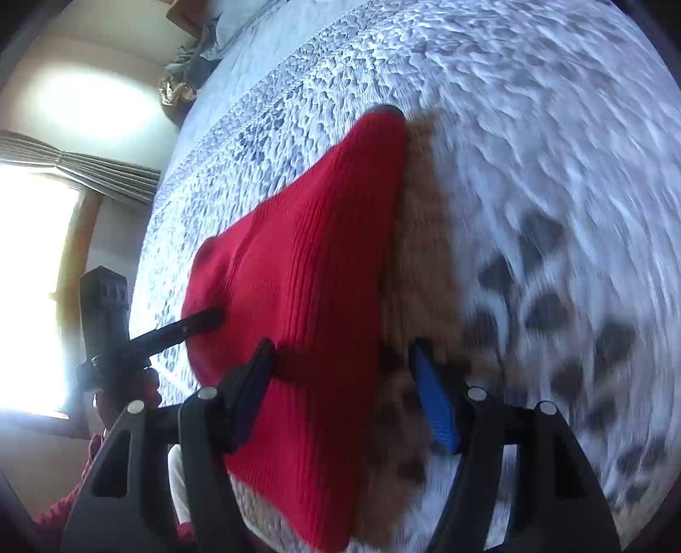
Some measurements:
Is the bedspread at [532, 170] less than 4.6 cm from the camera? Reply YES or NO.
NO

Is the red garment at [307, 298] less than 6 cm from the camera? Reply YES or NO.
NO

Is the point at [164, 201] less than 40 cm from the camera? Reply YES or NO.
NO

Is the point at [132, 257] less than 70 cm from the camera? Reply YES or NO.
NO

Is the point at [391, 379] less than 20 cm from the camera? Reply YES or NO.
YES

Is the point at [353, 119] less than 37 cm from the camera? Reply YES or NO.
YES

